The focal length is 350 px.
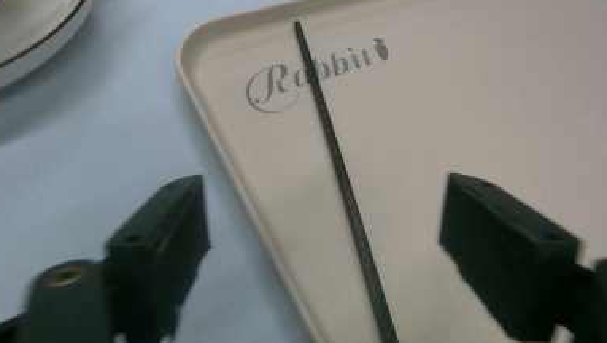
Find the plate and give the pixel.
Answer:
(26, 38)

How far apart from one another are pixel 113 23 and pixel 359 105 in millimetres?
154

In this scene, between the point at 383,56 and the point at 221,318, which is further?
the point at 383,56

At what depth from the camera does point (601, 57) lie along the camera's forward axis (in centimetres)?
25.8

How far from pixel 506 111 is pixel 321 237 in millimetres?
146

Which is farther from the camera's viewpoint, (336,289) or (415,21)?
(415,21)

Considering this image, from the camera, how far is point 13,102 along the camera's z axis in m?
0.17

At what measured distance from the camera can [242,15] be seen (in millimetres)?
204

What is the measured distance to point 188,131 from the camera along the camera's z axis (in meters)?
0.17

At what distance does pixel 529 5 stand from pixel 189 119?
0.900ft

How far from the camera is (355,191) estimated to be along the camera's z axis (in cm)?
17.2

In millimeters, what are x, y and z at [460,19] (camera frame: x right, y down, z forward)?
(112, -109, 251)

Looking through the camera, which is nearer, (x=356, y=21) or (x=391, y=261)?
(x=391, y=261)

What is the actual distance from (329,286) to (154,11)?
0.627 feet

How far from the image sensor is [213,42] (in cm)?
20.1

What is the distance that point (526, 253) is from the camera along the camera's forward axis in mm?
70

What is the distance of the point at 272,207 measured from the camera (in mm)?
160

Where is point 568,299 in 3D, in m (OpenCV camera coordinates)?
(0.051, 0.025, 0.068)
